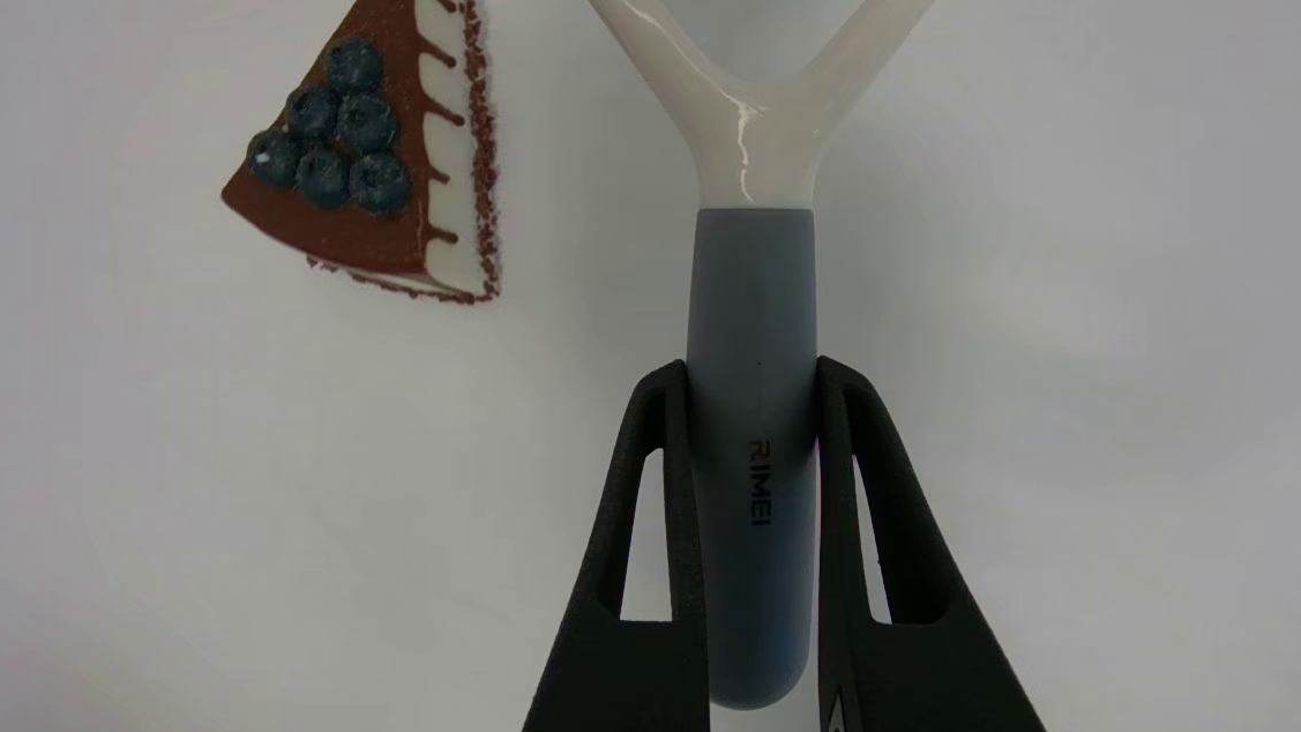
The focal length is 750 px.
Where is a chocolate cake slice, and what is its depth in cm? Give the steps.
Position in the image: (363, 180)
Endpoints: (247, 151), (495, 151)
Span in the image = 495 − 247 = 248 px
Actual span ≈ 6.7 cm
Distance from the camera = focal length × actual span / span in the image = 750 × 6.7 / 248 = 20.3 cm
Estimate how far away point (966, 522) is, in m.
0.203
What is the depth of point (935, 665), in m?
0.080
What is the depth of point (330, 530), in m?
0.250
